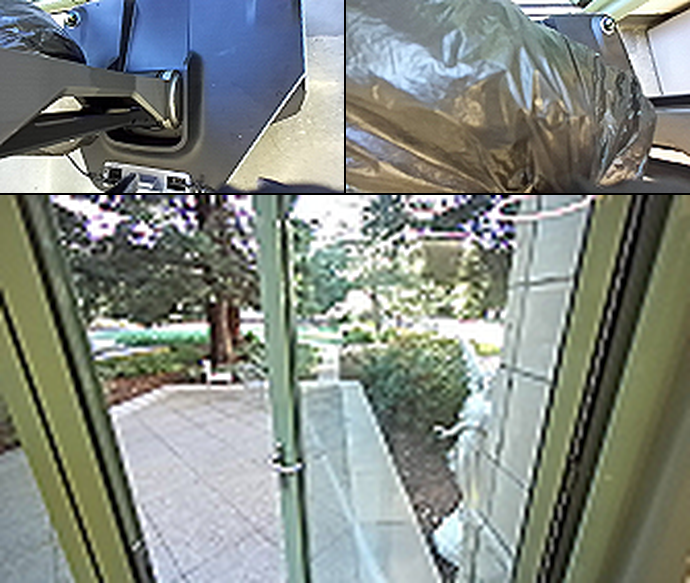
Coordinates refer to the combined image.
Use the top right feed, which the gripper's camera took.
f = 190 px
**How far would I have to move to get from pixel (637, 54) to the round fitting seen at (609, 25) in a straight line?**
63.6 cm

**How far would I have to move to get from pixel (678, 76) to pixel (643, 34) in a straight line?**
31.6 cm

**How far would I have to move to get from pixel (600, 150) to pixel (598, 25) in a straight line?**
55.7 cm

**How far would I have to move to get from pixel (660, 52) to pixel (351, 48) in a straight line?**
131.7 cm

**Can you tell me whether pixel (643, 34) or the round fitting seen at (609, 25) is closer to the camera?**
the round fitting seen at (609, 25)

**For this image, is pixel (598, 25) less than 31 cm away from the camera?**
no

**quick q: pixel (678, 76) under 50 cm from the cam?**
no

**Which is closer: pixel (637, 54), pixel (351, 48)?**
pixel (351, 48)

